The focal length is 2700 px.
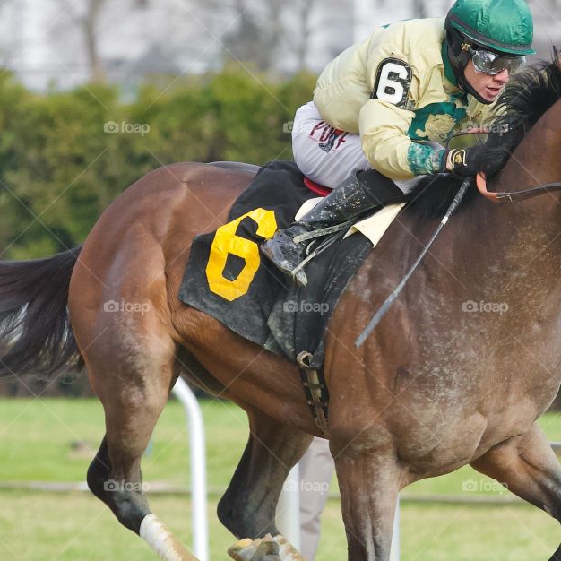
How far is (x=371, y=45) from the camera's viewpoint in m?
7.63

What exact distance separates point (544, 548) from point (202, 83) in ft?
33.3

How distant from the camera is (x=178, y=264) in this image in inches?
329

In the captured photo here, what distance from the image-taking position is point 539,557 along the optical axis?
1433cm

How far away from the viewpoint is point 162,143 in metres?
23.2

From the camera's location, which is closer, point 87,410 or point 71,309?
point 71,309

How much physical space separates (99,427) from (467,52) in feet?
45.5

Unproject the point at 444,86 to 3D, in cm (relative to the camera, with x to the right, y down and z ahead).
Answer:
(46, -55, 759)

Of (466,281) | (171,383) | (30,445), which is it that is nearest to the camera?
(466,281)

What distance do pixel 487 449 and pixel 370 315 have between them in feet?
1.60

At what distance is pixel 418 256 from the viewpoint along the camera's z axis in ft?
24.4

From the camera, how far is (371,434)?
23.9 ft

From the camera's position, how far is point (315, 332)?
25.1 feet

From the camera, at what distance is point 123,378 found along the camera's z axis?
8461mm

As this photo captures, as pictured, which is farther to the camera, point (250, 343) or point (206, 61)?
point (206, 61)

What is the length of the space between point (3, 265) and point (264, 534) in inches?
58.1

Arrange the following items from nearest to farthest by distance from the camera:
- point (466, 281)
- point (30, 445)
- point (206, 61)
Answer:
point (466, 281), point (30, 445), point (206, 61)

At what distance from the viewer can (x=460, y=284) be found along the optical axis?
7260 millimetres

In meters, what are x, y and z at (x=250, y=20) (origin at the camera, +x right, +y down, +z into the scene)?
(-0.58, -5.03, 52.15)

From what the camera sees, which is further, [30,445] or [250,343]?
[30,445]

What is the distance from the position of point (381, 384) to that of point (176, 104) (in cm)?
1606

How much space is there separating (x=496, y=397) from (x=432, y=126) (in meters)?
0.92

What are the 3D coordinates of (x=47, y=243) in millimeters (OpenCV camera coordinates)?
(-2030, -323, 23476)
